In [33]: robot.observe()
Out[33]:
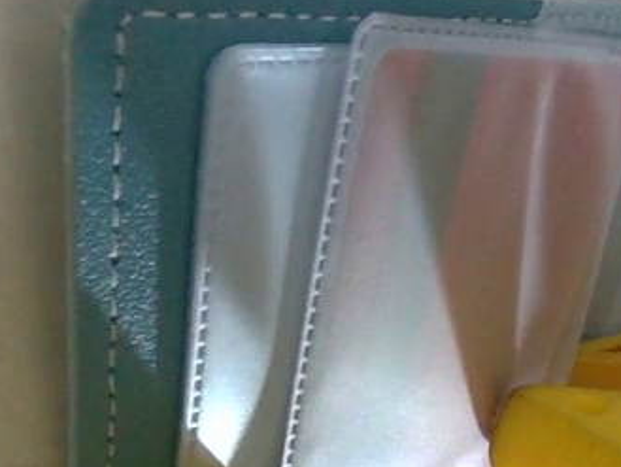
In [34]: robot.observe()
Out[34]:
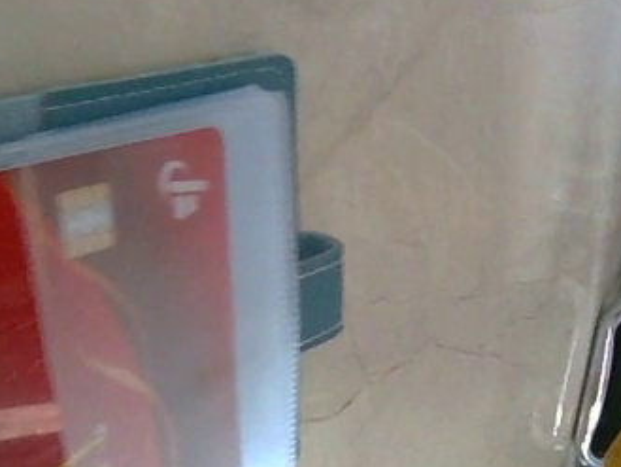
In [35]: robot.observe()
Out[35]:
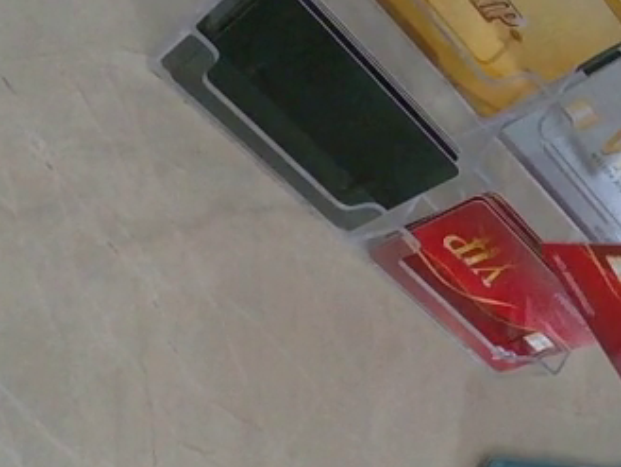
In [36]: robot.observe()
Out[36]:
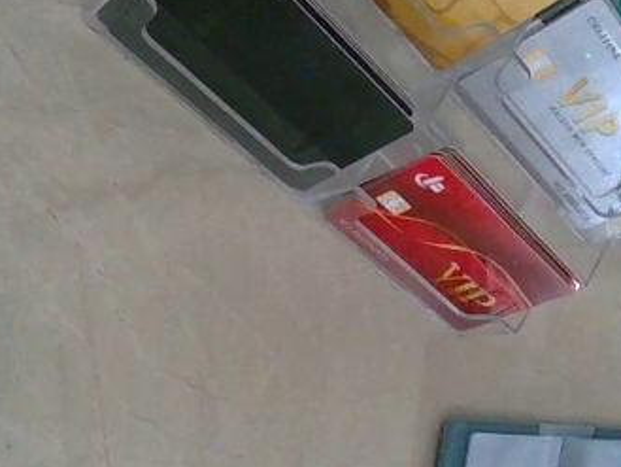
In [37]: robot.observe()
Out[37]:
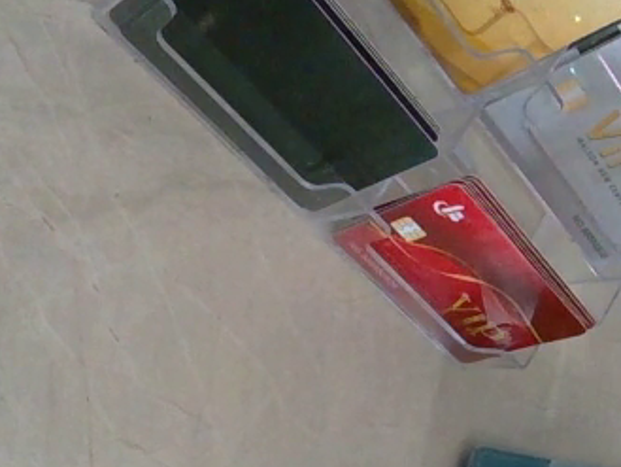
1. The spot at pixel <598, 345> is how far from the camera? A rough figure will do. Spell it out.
Thirty-six centimetres
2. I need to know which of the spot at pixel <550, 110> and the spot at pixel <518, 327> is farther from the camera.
The spot at pixel <518, 327>
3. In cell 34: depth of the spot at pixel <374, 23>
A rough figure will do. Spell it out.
Eighteen centimetres
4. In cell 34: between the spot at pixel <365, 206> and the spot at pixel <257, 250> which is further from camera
The spot at pixel <365, 206>
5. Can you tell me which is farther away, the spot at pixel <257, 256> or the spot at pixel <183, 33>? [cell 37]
The spot at pixel <257, 256>
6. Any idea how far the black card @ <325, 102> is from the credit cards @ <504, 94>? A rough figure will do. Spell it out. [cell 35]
Six centimetres
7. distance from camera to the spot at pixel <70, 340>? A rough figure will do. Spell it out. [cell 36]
Twenty-three centimetres
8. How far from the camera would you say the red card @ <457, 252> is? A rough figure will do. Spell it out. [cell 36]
Twenty-eight centimetres
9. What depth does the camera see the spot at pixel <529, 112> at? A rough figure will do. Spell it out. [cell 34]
Twenty-six centimetres
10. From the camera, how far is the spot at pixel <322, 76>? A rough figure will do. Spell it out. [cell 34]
Seventeen centimetres
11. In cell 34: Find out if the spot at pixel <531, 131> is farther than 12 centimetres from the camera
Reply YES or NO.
YES
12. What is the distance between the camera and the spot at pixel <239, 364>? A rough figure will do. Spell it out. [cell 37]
Twenty-five centimetres
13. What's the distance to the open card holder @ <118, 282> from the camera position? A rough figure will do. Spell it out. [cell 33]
Seven centimetres
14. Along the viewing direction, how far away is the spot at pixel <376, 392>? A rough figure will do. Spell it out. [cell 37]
Twenty-eight centimetres
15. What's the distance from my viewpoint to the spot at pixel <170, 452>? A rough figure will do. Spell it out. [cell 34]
Fourteen centimetres
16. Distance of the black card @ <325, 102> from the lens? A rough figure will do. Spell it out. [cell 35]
Twenty-four centimetres
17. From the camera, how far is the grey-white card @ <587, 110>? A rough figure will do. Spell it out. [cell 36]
Twenty-five centimetres
